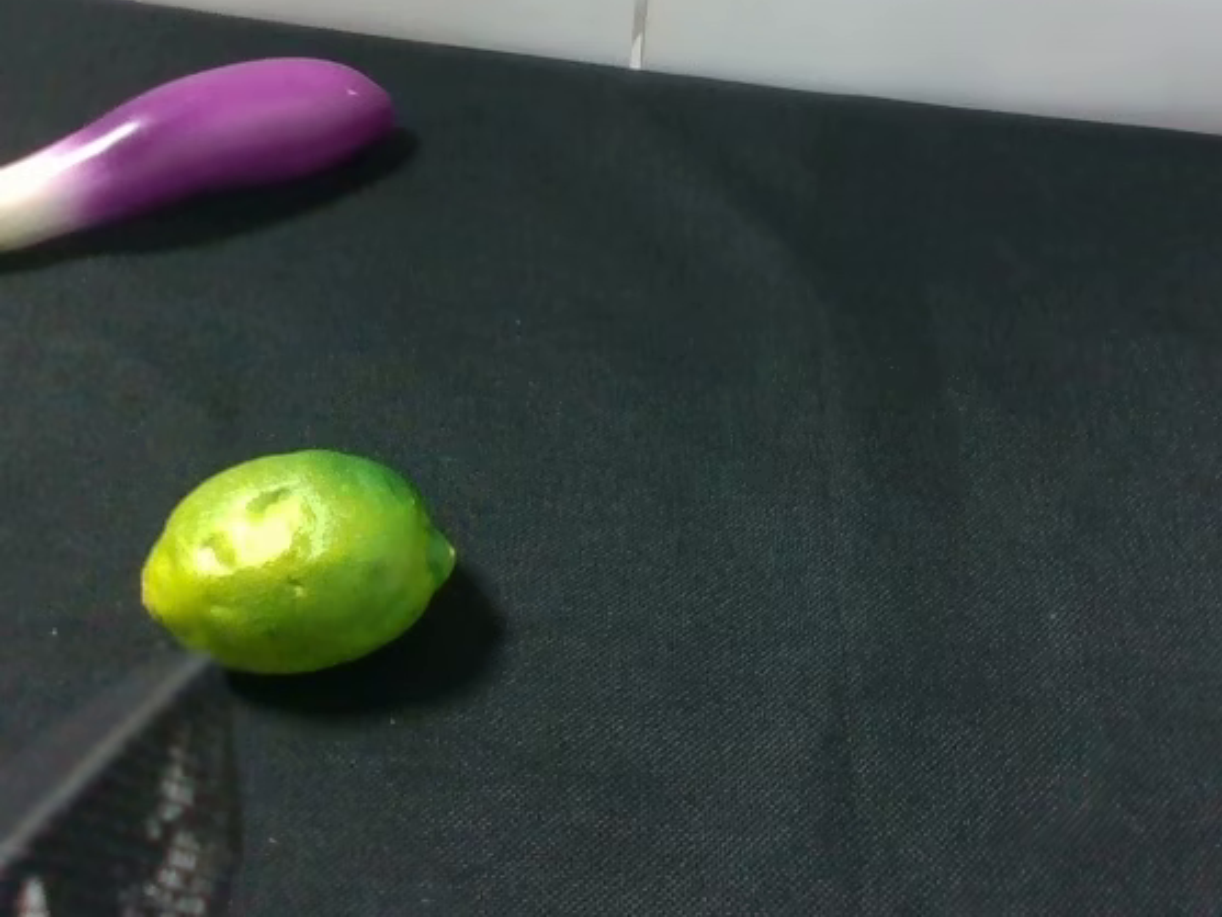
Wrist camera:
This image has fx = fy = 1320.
Question: How wide do my fingers need to spread to hold the lime at (x=295, y=562)? Roughly is fine.
Answer: 3 in

Question: What distance separates the lime at (x=295, y=562) from the camera? Roughly is fine.
Answer: 13 in

